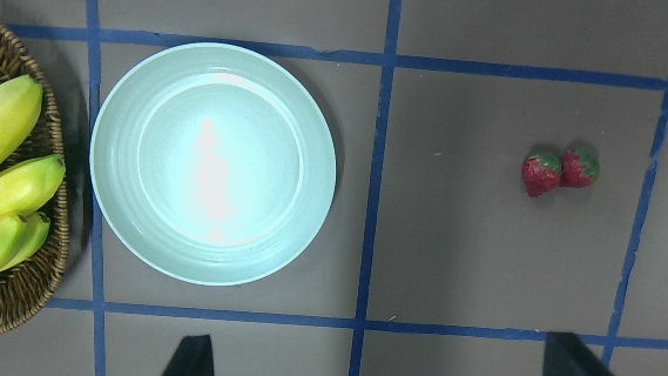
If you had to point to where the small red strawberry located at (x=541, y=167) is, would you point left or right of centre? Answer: right
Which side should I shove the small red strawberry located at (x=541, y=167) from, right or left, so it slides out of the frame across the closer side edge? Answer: left
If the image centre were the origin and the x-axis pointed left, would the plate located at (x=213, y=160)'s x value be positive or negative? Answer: positive
